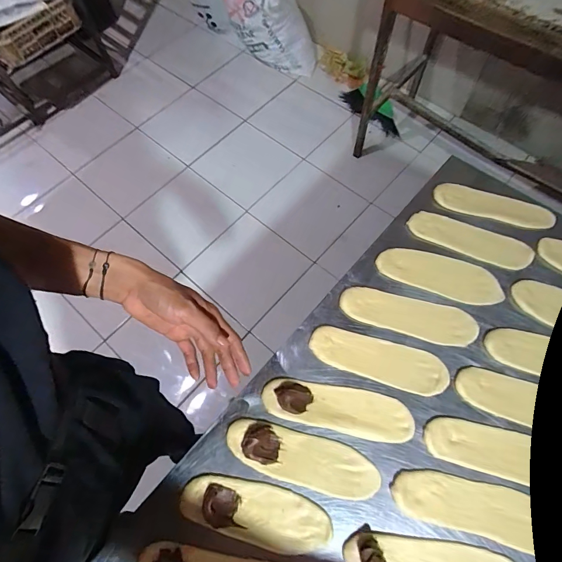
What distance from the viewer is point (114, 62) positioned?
6.921ft

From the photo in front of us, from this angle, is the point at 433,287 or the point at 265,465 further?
the point at 433,287

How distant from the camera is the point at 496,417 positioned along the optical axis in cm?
50.5

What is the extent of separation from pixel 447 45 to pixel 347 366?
6.095ft

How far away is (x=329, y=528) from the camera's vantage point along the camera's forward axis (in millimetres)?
449

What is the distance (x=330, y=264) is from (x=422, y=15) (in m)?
0.918

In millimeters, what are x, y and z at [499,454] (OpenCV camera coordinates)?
(292, 233, 483)

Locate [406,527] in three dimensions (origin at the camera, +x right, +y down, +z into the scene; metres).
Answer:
(0.158, 0.310, 0.453)

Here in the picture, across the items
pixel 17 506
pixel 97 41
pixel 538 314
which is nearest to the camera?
pixel 17 506

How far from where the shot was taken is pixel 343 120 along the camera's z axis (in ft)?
6.588

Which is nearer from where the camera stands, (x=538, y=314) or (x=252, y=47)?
(x=538, y=314)

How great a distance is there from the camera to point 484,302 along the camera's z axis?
0.581 metres

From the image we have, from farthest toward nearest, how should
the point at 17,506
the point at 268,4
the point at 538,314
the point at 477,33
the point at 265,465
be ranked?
the point at 268,4 → the point at 477,33 → the point at 538,314 → the point at 265,465 → the point at 17,506

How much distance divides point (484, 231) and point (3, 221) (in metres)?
0.694

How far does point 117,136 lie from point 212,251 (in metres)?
0.861

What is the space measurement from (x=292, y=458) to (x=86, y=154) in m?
2.018

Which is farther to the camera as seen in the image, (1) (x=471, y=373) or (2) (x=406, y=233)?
(2) (x=406, y=233)

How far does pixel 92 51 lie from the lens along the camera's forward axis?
6.833 feet

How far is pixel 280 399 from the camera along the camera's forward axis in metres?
0.508

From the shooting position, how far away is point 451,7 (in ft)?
3.586

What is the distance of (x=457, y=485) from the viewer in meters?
0.469

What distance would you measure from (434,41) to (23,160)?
2.196 m

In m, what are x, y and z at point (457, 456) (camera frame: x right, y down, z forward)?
(0.236, 0.235, 0.483)
